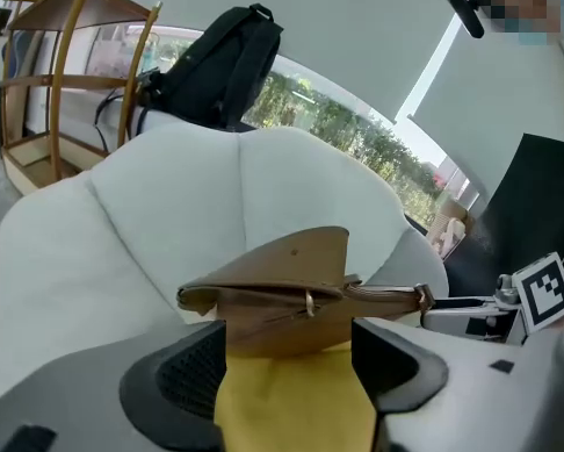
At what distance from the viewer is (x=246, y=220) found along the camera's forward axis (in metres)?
0.33

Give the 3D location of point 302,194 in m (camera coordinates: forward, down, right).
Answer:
(0.355, -0.065, 0.041)

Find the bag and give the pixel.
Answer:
(284, 294)

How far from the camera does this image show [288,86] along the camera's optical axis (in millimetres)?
716

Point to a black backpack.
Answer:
(215, 65)

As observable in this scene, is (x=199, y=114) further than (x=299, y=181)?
Yes

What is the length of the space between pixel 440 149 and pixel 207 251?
95.7cm

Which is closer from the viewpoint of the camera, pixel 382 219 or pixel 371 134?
pixel 382 219

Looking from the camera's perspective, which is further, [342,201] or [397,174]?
[397,174]

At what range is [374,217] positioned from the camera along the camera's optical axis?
1.286 ft

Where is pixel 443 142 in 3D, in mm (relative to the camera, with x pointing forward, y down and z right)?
(549, -379, 696)

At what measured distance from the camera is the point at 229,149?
1.021ft

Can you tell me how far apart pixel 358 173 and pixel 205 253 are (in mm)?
374

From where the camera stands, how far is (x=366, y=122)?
0.73m

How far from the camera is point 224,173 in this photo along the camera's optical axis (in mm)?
299

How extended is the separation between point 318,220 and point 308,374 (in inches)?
11.84

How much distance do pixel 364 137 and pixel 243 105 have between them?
0.64 meters

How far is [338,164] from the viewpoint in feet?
1.27

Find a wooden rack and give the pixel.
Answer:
[59, 78]

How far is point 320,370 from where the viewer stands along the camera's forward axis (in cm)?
26.2
